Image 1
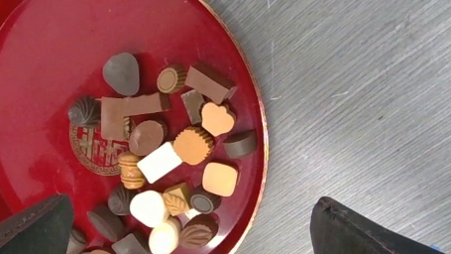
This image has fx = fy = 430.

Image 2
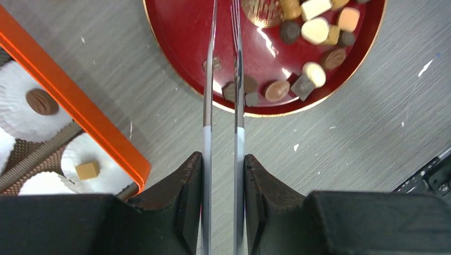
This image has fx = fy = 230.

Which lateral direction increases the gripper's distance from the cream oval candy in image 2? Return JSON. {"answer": "left"}
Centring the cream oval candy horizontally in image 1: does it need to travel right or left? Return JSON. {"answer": "right"}
